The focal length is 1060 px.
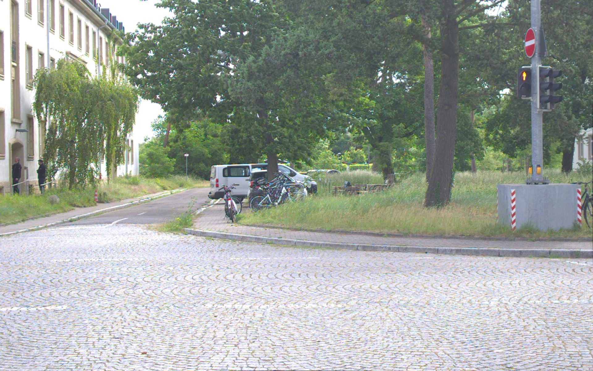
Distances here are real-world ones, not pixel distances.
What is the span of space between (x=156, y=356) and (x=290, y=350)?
1.13m

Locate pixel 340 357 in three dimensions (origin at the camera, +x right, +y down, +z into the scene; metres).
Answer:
(0.37, 1.40, 8.51)

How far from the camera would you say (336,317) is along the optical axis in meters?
10.8

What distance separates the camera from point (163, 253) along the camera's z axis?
63.0ft

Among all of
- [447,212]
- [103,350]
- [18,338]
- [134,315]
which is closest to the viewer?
[103,350]

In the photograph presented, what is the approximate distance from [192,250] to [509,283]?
8134mm

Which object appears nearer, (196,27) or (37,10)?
(196,27)

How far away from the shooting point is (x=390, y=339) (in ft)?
31.0

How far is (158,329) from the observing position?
1004 centimetres

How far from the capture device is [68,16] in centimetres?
5995

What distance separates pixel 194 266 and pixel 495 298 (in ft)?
18.4

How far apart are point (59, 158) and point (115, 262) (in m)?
37.2

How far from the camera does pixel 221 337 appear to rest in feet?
31.5

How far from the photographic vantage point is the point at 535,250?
62.5ft

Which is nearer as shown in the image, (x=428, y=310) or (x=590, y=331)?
(x=590, y=331)

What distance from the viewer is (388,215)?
86.7 ft

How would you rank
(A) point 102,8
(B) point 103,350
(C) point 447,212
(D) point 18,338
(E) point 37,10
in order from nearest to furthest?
1. (B) point 103,350
2. (D) point 18,338
3. (C) point 447,212
4. (E) point 37,10
5. (A) point 102,8

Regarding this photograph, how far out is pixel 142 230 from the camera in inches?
1048

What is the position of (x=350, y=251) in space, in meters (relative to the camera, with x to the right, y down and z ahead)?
(1.05, 1.30, 19.88)

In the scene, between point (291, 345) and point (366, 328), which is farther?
point (366, 328)

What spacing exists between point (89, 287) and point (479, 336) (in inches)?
230

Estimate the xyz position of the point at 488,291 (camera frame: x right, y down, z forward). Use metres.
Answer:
(2.34, 1.31, 12.76)

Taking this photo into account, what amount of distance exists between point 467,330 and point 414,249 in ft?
34.3
